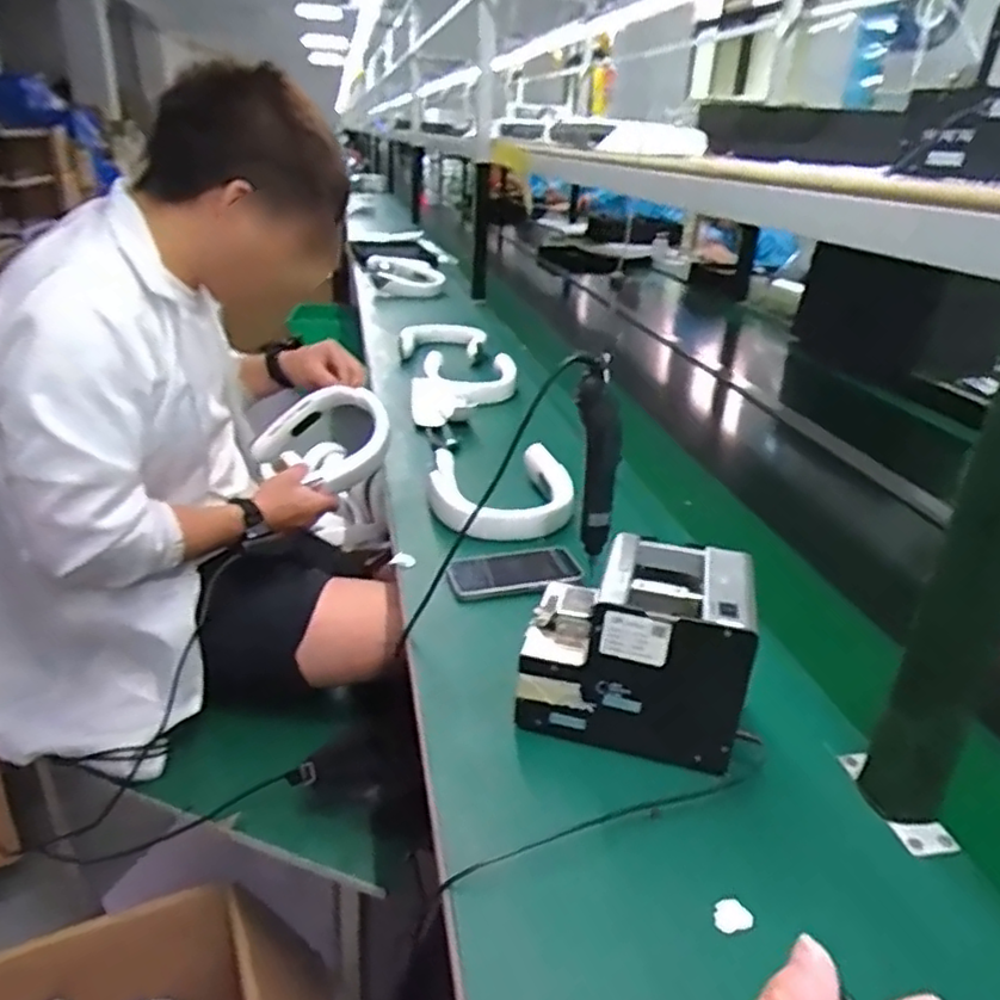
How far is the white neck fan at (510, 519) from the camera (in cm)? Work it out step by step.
Edge pixels: (427, 499), (575, 492)
True span ≈ 20.3 cm
Span in the image = √((575 - 427)² + (499 - 492)²) = 148 px
Focal length ≈ 750 px
Depth = focal length · true span / span in the image = 750 · 20.3 / 148 = 102.9 cm
